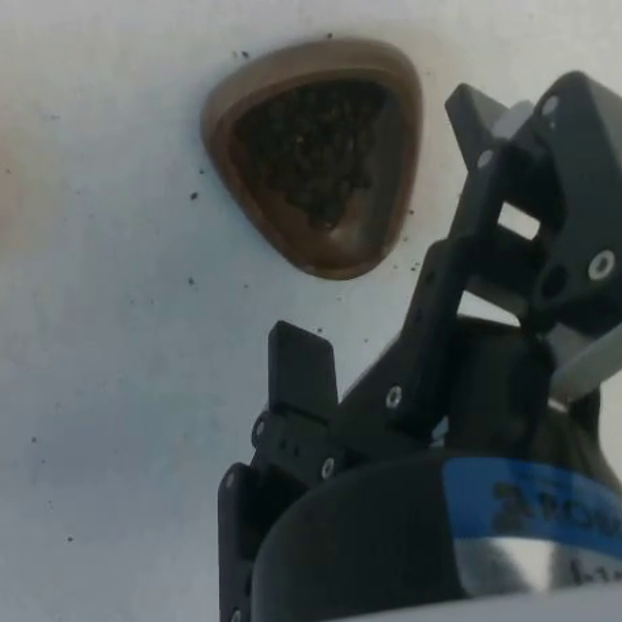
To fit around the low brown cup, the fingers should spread 7 cm.
